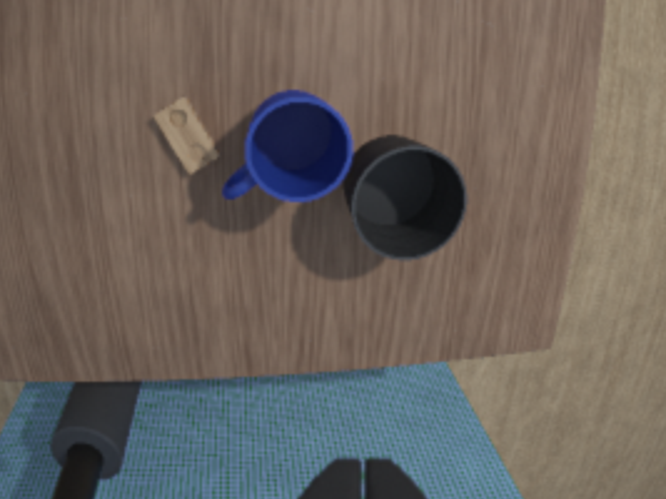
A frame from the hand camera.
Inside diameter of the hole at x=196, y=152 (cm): 1.6
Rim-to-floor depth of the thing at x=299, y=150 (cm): 7.6
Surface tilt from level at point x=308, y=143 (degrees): 1
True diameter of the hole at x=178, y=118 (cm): 1.6
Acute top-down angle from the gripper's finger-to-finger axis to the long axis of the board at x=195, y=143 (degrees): 64
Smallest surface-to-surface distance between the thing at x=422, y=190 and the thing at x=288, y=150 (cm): 1.4
